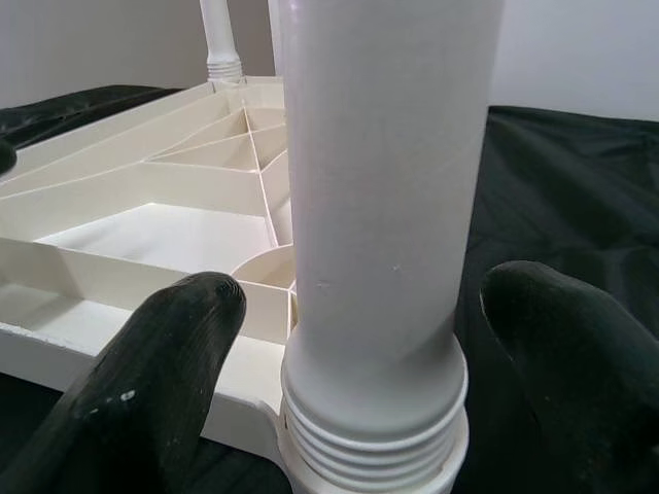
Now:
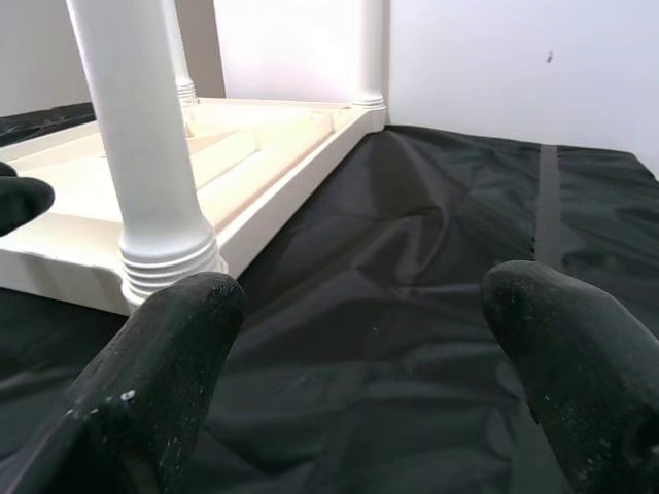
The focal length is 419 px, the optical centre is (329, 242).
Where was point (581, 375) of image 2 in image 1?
on the gripper
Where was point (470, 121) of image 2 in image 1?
[604, 101]
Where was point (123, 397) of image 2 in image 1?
on the gripper
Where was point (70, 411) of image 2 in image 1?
on the gripper
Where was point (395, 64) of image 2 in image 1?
[505, 28]
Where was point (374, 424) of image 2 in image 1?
out of view
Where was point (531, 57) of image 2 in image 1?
out of view
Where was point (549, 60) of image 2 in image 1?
out of view
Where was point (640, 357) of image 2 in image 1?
on the gripper
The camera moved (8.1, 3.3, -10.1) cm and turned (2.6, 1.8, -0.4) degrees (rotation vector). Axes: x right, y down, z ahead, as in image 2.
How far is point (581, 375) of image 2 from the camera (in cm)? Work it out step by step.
Same point in image 1: it moves with the camera, so can't triangulate
Depth ≈ 6.6 cm
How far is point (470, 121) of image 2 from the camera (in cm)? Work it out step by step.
Same point in image 1: (604, 101)
Lens distortion: small
With the camera's turn undone = (604, 101) rotated by (-2.6, -1.8, 0.4) degrees = (583, 126)
Disparity in x = 583 - 470 = 113 px
Pixels from centre = 583 - 329 = 254 px
Depth = (focal length * move right - pixels from centre * move ahead) / disparity = (419 * 8.1 - 254 * (-10.1)) / 113 = (3393.9 - (-2565.4)) / 113 = 5959.3 / 113 = 52.7 cm
